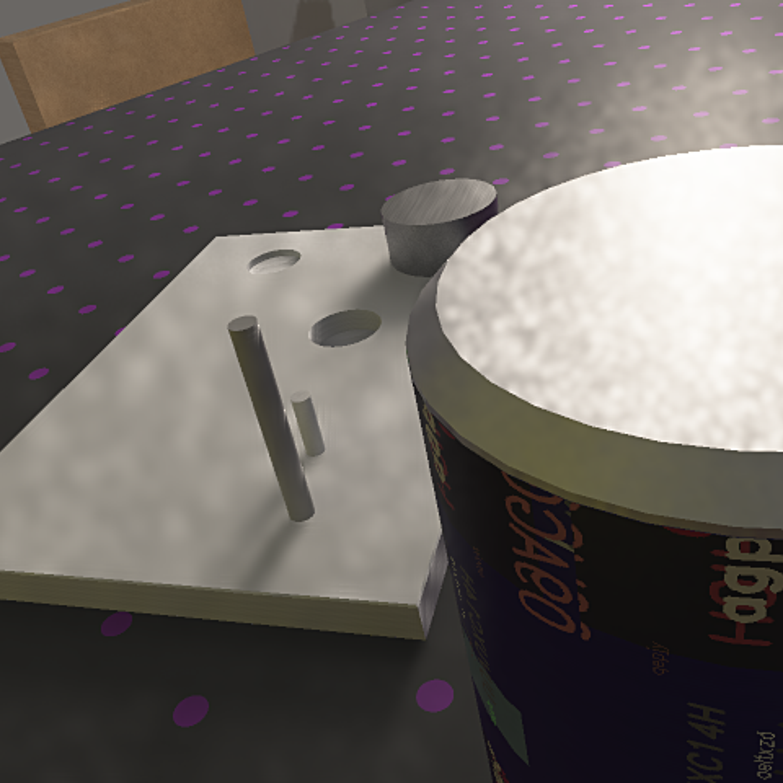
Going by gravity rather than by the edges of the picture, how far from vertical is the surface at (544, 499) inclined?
about 1°
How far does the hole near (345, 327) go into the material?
about 9 millimeters
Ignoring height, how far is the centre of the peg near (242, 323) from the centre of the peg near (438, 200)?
about 157 millimeters
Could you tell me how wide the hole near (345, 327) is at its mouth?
about 27 millimeters
